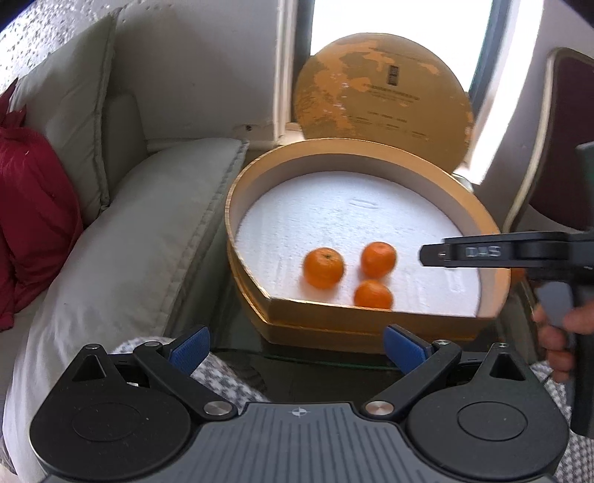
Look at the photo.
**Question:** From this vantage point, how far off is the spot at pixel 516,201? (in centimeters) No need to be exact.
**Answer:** ~47 centimeters

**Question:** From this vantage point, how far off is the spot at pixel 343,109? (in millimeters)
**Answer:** ~449 millimeters

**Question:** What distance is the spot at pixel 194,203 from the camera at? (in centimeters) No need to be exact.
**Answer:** ~39 centimeters

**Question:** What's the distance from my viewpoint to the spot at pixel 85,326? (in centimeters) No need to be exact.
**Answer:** ~25 centimeters

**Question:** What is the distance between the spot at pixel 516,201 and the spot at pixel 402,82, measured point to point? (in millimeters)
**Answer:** ~361 millimeters

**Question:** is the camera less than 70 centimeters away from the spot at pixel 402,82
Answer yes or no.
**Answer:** Yes

